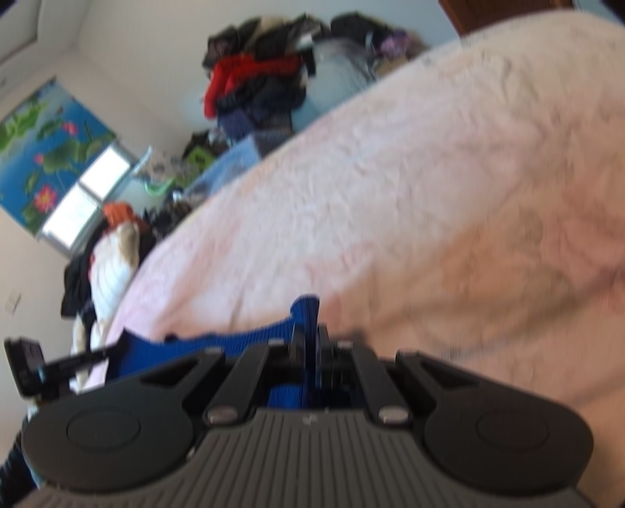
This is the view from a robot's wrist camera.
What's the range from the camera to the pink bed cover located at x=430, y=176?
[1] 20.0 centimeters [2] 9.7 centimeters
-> 1
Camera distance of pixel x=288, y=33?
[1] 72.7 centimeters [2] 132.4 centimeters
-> 2
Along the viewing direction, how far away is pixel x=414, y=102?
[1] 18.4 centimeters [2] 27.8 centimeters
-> 2
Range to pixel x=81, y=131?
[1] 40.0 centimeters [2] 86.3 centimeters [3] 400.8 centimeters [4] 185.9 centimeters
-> 4
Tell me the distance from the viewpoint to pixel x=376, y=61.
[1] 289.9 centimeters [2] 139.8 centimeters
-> 2
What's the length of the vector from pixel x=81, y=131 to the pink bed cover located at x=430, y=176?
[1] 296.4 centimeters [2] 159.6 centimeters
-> 1
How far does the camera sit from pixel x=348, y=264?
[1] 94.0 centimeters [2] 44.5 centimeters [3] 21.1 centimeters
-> 3
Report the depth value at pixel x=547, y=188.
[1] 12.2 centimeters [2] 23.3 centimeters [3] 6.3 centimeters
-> 1
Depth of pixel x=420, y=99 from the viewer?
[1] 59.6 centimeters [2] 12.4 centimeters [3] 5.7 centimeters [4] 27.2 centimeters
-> 4
